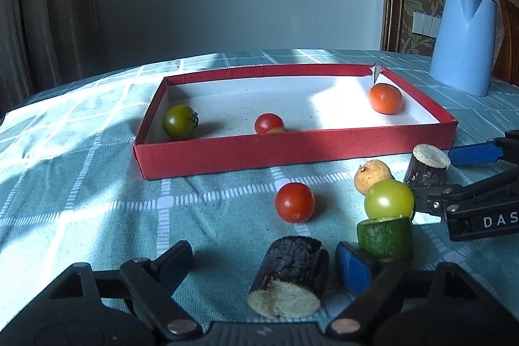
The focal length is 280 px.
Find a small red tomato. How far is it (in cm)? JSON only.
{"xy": [268, 123], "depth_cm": 24.8}
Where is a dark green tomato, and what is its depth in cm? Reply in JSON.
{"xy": [178, 121], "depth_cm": 24.9}
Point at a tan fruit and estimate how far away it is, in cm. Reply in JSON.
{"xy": [373, 175], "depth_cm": 18.9}
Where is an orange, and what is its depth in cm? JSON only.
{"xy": [385, 98], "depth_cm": 30.3}
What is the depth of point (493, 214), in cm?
10.6
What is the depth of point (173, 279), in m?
0.124
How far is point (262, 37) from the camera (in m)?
1.034
